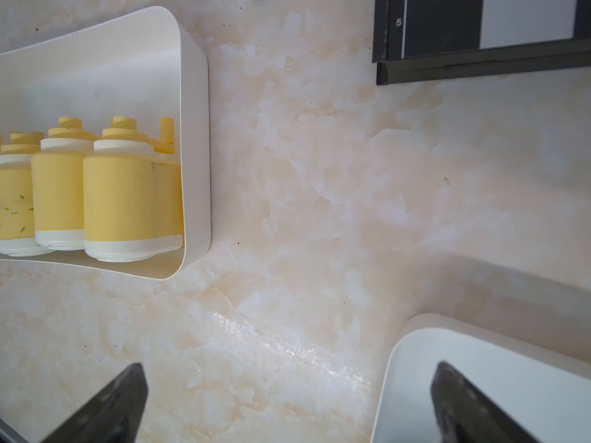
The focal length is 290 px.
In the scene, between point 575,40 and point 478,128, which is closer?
point 575,40

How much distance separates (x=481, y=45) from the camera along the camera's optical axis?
146 mm

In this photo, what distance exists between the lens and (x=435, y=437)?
0.20 metres

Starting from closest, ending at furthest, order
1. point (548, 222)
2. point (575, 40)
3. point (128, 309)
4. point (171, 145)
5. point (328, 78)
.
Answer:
point (575, 40), point (548, 222), point (328, 78), point (171, 145), point (128, 309)

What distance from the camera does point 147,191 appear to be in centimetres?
18.4

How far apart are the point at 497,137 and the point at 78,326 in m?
0.41

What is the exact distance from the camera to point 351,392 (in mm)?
217

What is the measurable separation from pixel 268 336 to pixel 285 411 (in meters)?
0.06

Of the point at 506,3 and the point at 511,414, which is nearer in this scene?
the point at 506,3

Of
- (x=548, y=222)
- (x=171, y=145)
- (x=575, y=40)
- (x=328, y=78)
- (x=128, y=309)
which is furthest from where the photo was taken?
(x=128, y=309)

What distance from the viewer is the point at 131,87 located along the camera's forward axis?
10.58 inches

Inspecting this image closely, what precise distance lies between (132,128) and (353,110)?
149 mm

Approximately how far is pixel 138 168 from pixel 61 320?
25.6 cm

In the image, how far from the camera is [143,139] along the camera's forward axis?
0.627ft

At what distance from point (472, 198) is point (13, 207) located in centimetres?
31.1

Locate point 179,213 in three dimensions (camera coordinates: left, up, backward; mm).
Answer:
(84, 5, -209)

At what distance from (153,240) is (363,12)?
7.87 inches

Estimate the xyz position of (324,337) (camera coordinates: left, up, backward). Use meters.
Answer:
(-0.022, -0.082, -0.222)

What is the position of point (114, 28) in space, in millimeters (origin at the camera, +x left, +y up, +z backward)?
(144, 143, -227)

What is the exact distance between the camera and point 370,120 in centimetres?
20.2

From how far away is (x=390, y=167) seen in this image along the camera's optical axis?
199 millimetres

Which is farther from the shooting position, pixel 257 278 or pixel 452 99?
pixel 257 278

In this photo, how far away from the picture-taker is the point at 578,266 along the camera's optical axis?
6.67 inches
